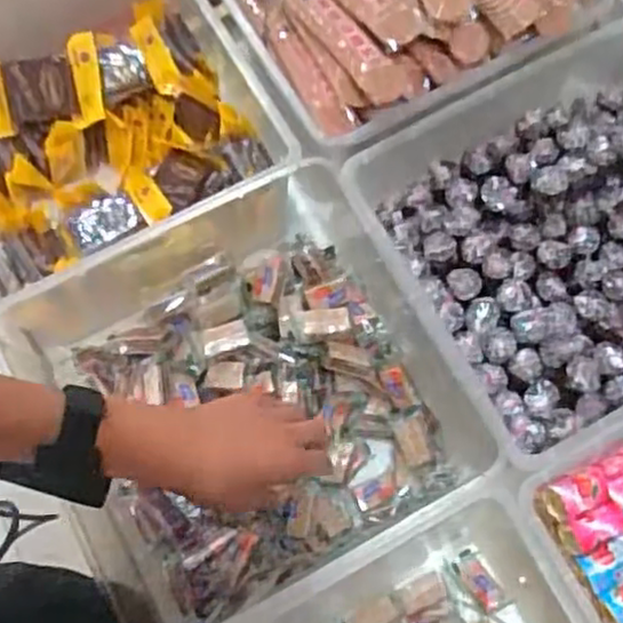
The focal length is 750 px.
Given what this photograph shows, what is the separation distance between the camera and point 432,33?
0.62 metres

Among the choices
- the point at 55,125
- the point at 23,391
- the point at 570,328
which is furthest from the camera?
the point at 55,125

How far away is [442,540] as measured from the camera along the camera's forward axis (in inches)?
23.92

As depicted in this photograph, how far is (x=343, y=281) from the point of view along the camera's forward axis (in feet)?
2.12

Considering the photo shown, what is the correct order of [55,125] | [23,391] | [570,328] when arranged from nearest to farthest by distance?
[23,391], [570,328], [55,125]

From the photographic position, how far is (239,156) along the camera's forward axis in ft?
2.36

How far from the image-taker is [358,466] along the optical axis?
25.35 inches

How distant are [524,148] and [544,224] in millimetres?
70

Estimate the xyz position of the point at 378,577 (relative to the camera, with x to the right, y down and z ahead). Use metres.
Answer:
(0.055, 0.218, 0.592)

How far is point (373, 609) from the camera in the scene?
58.2 centimetres

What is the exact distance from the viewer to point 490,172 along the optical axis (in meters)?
0.65

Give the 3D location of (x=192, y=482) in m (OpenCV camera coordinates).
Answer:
(-0.076, 0.113, 0.498)

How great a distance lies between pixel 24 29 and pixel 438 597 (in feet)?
2.31

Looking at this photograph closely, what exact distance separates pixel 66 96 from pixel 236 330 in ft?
0.92

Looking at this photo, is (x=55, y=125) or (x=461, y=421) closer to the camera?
(x=461, y=421)

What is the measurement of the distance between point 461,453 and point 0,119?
1.680 feet

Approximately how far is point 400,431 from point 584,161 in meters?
0.28

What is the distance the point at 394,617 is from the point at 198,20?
2.011ft

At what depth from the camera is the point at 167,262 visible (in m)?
0.67

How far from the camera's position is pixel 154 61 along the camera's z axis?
76.6cm

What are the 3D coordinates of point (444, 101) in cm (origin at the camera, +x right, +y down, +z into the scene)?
(11.2, -17.2, 63.4)

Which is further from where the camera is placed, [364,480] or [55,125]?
[55,125]

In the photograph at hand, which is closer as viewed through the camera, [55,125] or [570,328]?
[570,328]
